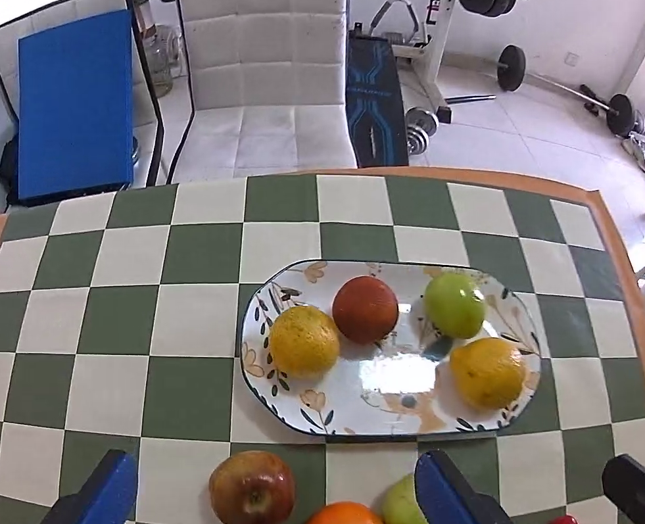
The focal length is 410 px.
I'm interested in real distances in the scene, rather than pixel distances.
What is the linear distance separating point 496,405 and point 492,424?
0.082ft

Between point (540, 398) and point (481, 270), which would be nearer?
point (540, 398)

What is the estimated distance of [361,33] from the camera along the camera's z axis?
181.6cm

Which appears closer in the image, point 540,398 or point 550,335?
point 540,398

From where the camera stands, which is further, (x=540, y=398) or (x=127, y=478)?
(x=540, y=398)

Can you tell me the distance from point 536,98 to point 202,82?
6.811 feet

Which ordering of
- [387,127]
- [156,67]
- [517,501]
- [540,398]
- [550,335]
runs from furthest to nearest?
[156,67], [387,127], [550,335], [540,398], [517,501]

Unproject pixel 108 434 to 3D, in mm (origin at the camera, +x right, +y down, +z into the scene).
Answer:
(-188, 147, 294)

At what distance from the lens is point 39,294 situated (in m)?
0.364

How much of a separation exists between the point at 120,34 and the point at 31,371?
77.8 cm

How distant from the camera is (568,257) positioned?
0.448m

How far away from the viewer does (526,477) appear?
303 millimetres

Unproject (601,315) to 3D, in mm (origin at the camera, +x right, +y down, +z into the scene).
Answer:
(345, 45, 408)

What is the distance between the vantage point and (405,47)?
189.7 centimetres

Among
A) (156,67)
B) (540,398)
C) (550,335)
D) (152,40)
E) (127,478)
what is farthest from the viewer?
(156,67)

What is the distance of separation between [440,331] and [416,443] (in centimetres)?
10.7

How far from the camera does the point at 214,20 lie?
2.741 ft

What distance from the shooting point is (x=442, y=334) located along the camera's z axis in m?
0.365

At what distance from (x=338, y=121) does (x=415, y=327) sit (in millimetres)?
767

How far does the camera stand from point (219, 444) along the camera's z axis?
0.990 feet

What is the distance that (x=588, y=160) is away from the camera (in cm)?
183.4

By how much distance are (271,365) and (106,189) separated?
2.363 feet

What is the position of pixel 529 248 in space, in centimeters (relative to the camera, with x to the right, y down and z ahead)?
(25.2, -2.7, 44.7)
